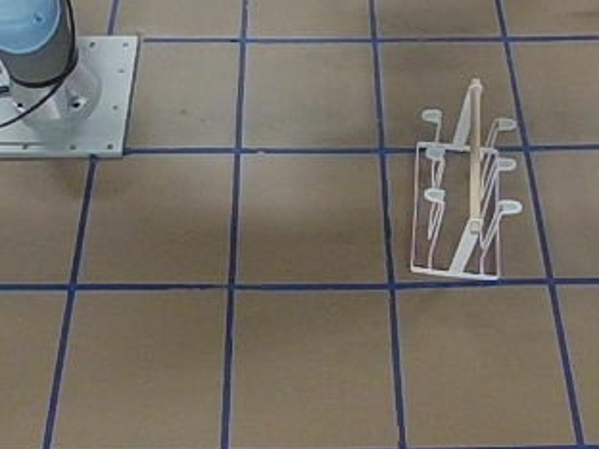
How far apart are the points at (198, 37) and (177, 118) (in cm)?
17.9
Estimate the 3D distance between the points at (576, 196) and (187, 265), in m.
0.625
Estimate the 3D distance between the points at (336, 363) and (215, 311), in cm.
19.2
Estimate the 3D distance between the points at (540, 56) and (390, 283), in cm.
52.3
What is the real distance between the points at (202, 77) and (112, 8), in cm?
24.6
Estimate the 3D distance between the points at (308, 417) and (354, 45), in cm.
66.6
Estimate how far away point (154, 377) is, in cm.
99.9
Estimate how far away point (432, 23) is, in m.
1.312
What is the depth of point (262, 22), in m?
1.316
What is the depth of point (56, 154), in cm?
117.8
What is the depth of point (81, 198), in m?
1.139
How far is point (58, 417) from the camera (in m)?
0.971
